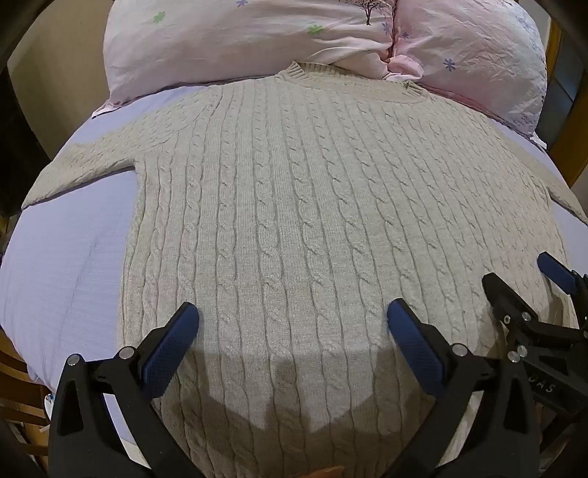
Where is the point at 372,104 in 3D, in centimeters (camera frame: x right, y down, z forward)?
(8.8, -15.0, 20.8)

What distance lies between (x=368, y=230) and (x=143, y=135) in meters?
0.237

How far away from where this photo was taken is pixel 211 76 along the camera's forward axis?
235mm

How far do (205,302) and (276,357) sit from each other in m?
0.045

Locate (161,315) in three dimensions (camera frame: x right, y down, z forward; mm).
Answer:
(-71, 41, 102)

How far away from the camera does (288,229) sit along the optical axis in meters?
0.126

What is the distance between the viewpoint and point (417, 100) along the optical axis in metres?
0.231

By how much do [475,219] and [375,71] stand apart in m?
0.261

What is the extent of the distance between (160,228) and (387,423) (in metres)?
0.169

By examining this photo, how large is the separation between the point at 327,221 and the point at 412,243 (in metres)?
0.052

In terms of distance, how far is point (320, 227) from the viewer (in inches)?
4.96

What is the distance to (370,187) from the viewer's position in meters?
0.140

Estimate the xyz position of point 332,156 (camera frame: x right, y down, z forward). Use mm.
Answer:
(29, -60, 155)

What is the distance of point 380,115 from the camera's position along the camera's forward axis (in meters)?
0.195

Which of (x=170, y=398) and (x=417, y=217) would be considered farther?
(x=417, y=217)

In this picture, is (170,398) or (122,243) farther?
(122,243)

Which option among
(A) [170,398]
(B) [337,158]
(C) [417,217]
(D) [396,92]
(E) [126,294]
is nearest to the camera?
(A) [170,398]

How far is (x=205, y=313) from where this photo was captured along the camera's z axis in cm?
10.5

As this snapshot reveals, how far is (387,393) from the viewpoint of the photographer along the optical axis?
84 millimetres

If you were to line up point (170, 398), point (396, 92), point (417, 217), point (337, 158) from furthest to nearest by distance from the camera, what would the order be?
point (396, 92) > point (337, 158) > point (417, 217) > point (170, 398)

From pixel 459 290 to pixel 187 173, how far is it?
0.198m

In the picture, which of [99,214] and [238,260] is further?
[99,214]

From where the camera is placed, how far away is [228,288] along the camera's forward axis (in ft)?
0.363
